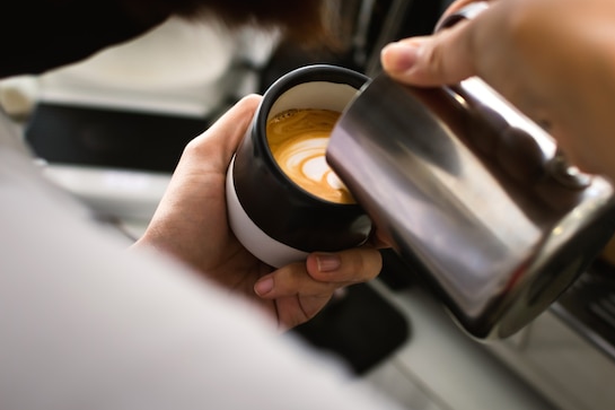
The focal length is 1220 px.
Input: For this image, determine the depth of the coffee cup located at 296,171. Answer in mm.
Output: Around 553 millimetres.
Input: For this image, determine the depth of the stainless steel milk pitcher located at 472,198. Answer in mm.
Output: Around 471 millimetres.
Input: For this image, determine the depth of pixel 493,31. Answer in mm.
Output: Around 450 millimetres.
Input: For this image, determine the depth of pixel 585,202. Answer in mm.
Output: Around 469 millimetres.
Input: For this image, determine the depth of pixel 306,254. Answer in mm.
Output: Around 557 millimetres.
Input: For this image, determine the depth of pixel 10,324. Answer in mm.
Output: Around 349 millimetres.
